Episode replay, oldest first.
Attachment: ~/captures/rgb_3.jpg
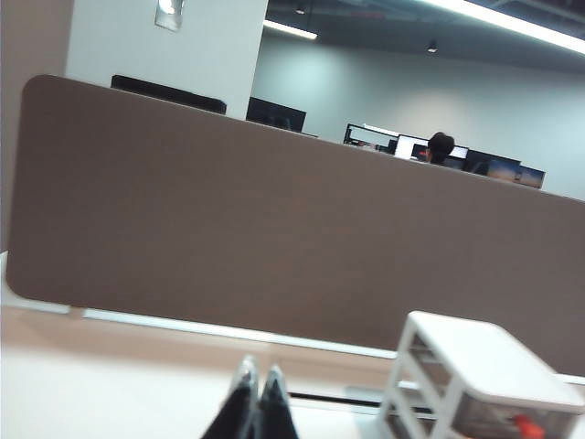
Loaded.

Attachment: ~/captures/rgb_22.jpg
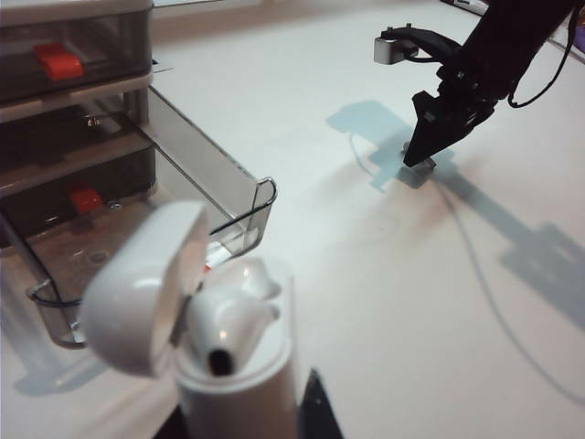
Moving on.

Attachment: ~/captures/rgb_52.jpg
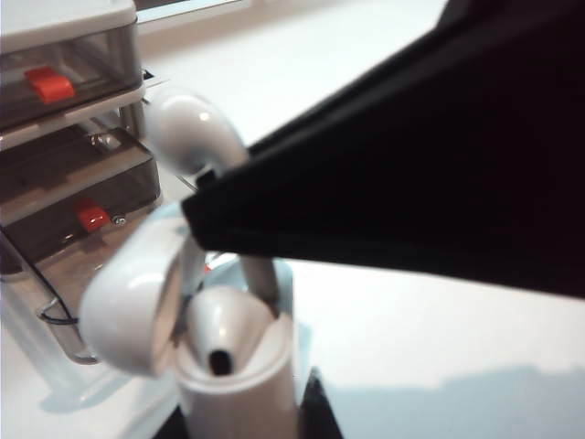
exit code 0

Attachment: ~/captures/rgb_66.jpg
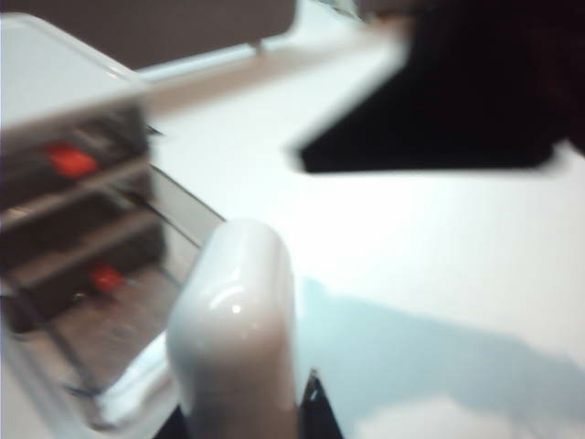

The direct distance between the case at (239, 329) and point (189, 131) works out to 50.9 cm.
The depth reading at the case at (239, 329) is 6.4 cm.
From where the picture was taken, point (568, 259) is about 43.2 cm away.
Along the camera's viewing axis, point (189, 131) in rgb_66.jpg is 53.7 cm out.
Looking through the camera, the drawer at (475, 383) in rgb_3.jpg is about 39.6 cm away.
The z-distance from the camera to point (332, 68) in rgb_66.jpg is 77.0 cm.
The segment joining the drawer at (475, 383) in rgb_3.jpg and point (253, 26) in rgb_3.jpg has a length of 221.0 cm.
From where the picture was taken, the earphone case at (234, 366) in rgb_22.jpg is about 6.4 cm away.
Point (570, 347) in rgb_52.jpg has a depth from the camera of 29.6 cm.
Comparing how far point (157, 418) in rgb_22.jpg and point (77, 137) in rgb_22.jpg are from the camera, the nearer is point (157, 418) in rgb_22.jpg.
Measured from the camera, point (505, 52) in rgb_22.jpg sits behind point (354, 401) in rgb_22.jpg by 9.8 cm.
